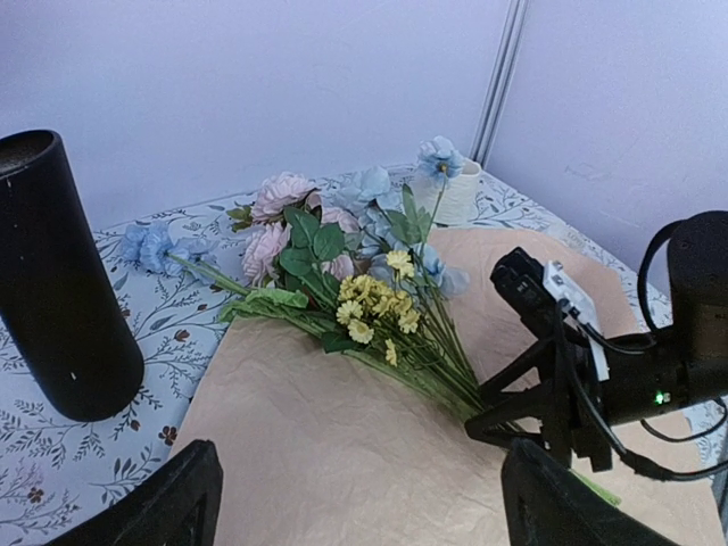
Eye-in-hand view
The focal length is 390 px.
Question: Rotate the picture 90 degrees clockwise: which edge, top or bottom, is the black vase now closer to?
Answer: Top

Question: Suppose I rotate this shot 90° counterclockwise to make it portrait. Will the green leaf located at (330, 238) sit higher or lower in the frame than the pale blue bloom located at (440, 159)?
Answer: Lower

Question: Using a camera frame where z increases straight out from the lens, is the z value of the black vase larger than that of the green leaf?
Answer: No

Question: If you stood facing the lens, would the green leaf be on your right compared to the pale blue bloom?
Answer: Yes

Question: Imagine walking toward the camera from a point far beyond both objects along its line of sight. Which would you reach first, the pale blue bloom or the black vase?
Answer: The pale blue bloom

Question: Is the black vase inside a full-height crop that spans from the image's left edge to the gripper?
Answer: Yes

